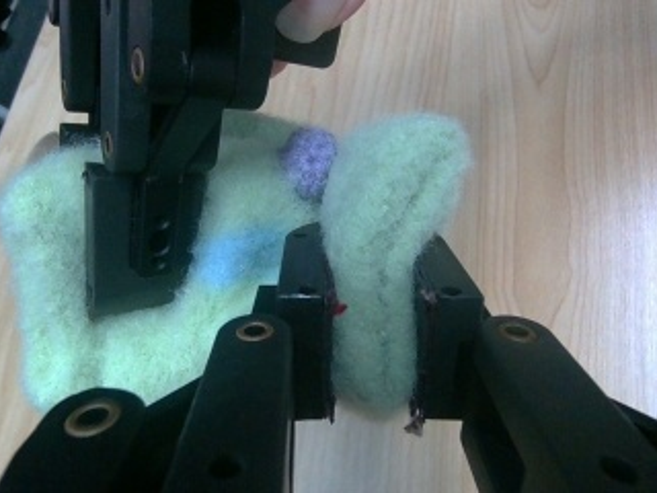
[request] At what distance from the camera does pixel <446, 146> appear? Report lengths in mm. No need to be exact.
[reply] 87 millimeters.
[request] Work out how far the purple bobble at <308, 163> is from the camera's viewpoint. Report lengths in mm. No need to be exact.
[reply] 108 millimeters.
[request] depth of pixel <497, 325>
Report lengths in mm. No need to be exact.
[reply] 74 millimeters.
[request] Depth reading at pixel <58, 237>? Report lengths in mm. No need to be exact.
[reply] 92 millimeters.
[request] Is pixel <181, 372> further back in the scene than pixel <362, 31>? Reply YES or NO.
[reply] NO.
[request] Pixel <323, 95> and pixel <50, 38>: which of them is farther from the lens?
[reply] Pixel <50, 38>.
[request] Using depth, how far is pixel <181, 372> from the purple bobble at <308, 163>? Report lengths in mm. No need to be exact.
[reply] 62 millimeters.
